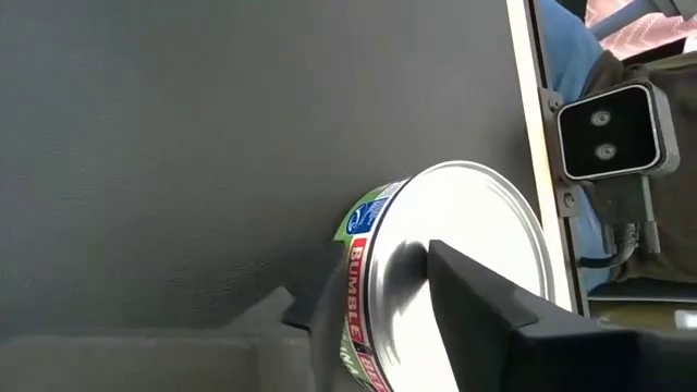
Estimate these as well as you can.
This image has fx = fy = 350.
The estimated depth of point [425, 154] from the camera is 15 cm.
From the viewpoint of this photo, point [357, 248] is 10 cm away.
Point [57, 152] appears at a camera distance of 9 cm.
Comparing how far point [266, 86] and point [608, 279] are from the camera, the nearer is point [266, 86].
